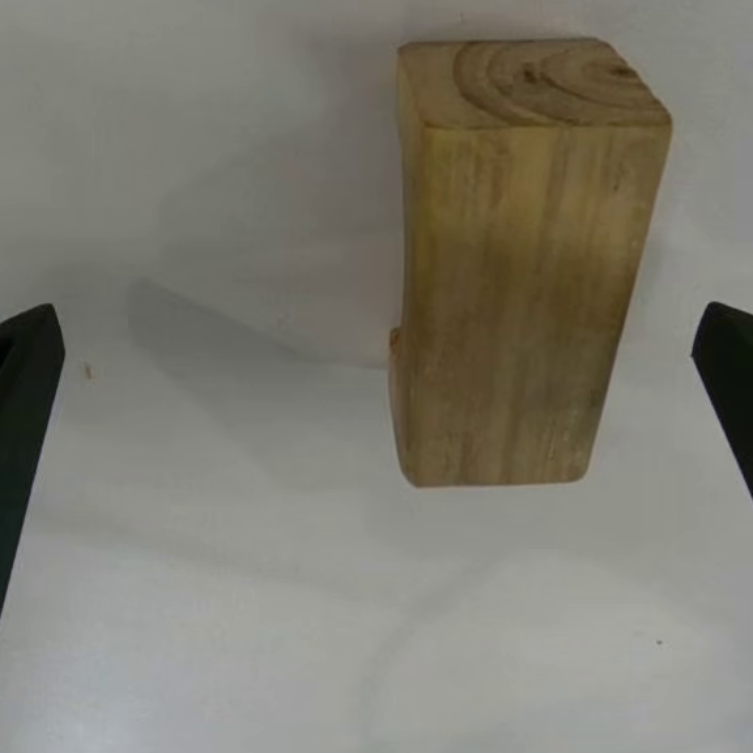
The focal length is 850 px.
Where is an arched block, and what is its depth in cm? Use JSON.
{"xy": [520, 266], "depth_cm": 10.7}
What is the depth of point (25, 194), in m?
0.129
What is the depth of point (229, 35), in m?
0.116
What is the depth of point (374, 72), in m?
0.121
